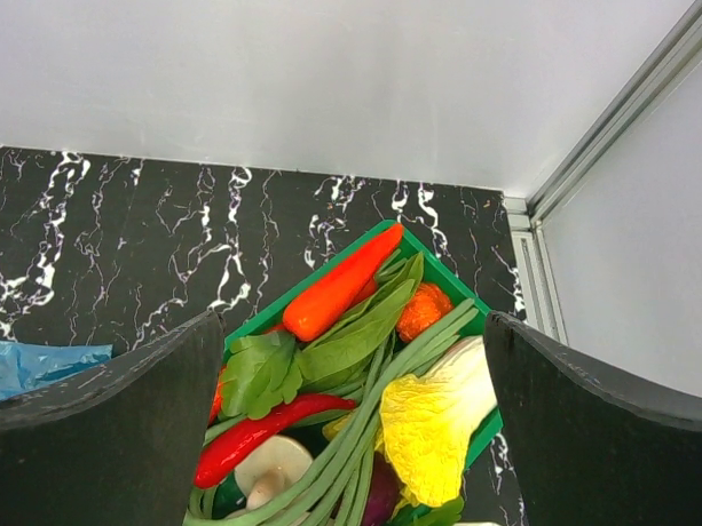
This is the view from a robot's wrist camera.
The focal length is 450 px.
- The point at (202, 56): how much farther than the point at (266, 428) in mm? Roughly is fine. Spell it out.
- sixty-nine millimetres
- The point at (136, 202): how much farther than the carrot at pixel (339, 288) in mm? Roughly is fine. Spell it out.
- one hundred three millimetres
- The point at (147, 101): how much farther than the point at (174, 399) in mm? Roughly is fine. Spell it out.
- four hundred twelve millimetres
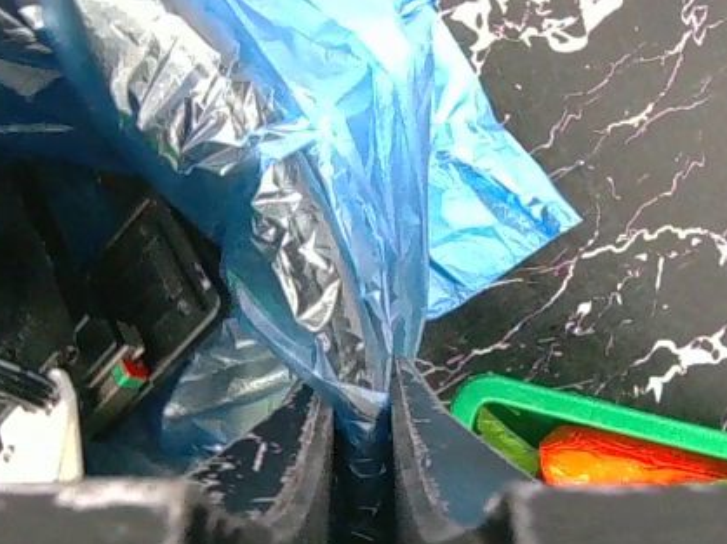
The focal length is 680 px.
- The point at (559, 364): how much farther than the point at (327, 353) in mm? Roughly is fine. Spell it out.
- two hundred fifty-eight millimetres
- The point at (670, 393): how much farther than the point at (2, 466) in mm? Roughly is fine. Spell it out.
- one hundred eighty-seven millimetres
